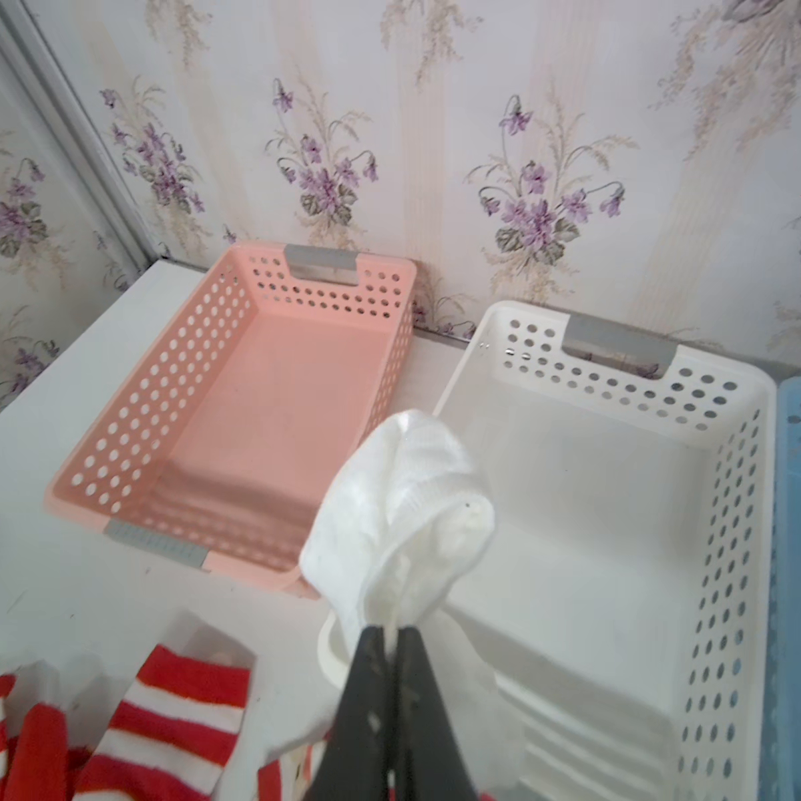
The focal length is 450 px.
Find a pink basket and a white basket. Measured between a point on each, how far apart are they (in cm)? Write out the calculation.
Pink basket: pixel (204, 462), depth ≈ 42.3 cm
White basket: pixel (609, 605), depth ≈ 31.8 cm
Offset in the image plane ≈ 33.9 cm
Depth offset = 42.3 − 31.8 = 10.5 cm
Total distance = √(offset in the image plane² + depth offset²) = √(33.9² + 10.5²) = 35.5 cm
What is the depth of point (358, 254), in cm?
44.4
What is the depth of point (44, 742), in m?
0.28
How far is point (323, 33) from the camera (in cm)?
35.4
